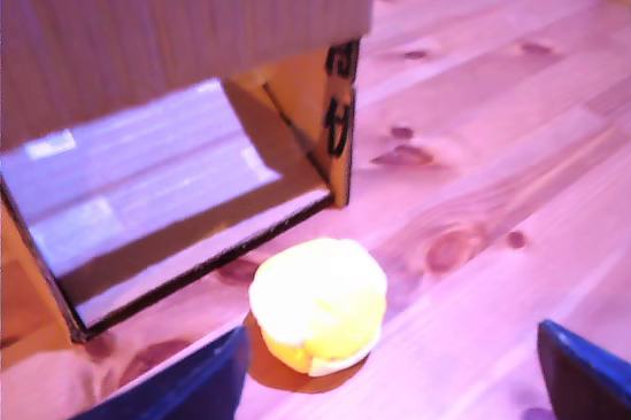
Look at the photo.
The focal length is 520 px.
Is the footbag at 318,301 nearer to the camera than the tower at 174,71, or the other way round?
The tower.
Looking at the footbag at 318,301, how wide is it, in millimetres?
About 56 mm.
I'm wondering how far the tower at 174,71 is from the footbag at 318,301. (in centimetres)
About 9.7 cm.
